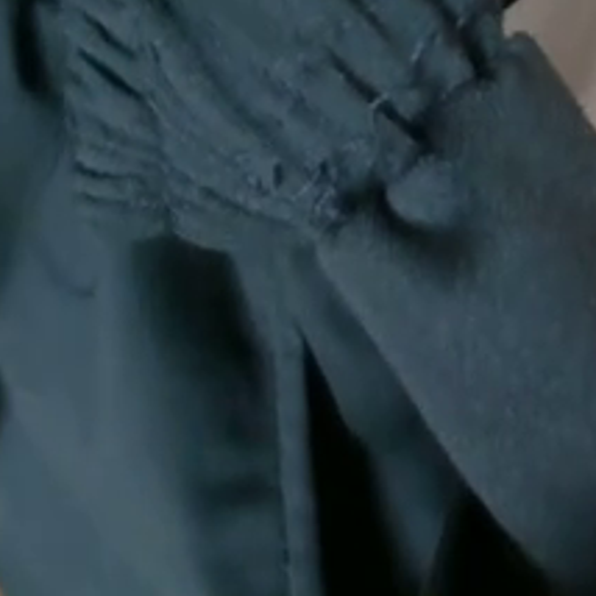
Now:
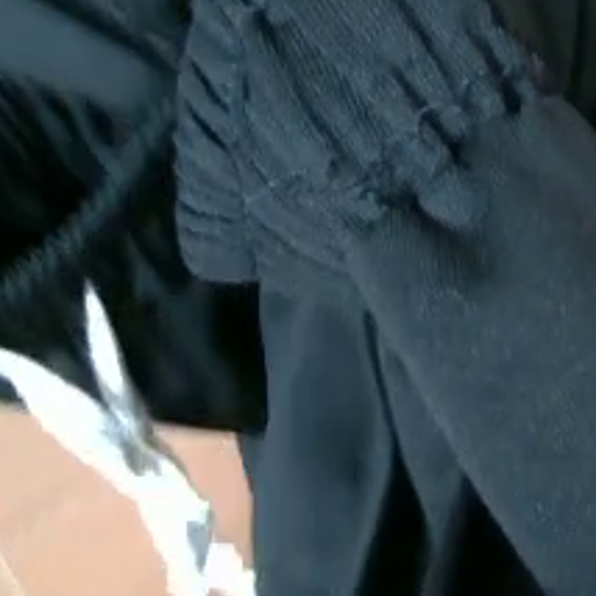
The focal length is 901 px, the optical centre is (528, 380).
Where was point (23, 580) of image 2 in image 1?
out of view
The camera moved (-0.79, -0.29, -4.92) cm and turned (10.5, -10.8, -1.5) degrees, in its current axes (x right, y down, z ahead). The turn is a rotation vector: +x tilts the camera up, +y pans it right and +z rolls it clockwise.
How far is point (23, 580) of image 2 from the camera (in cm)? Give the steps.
Match in image 1: out of view, so can't triangulate
Estimated depth: about 115.7 cm
